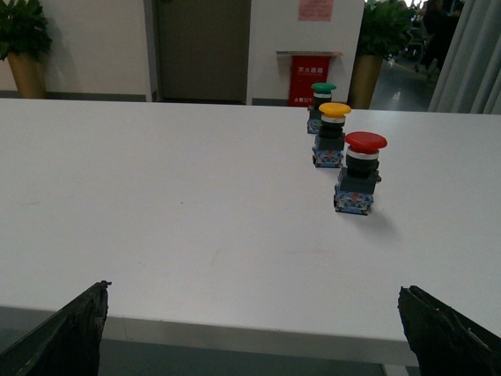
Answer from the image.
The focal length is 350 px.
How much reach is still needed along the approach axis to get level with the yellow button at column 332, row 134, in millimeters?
353mm

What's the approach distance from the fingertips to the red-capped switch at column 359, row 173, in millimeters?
231mm

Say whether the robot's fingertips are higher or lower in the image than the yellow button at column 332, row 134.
lower

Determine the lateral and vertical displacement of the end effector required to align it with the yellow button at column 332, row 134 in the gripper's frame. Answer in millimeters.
right: 131mm, then down: 61mm

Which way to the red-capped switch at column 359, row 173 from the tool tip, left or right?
right

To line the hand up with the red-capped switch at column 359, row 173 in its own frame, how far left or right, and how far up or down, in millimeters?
right: 124mm, then down: 62mm

